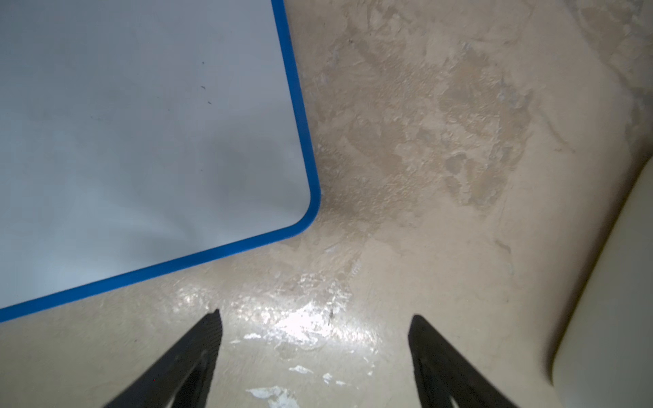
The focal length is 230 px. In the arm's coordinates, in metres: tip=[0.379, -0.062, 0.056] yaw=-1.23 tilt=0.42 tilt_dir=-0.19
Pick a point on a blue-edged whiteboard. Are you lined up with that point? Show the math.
Blue-edged whiteboard: pixel (157, 162)
Where the gripper would land: (301, 284)
Offset right in the image ≈ -0.068 m
Offset up in the image ≈ 0.065 m
Image right, in the arm's axes = (cos(yaw), sin(yaw)) = (cos(-1.23), sin(-1.23)) = (0.334, -0.942)
Image up, in the arm's axes = (-sin(yaw), cos(yaw)) = (0.942, 0.334)
Move = offset right × image right + offset up × image up = -0.068 × (0.334, -0.942) + 0.065 × (0.942, 0.334) = (0.039, 0.086) m
New position = tip + move = (0.379, -0.062) + (0.039, 0.086) = (0.418, 0.024) m
Distance to move = √(0.039² + 0.086²) = 0.094 m
Lined up (within 0.02 m)? 0.094 ≥ 0.02, so no
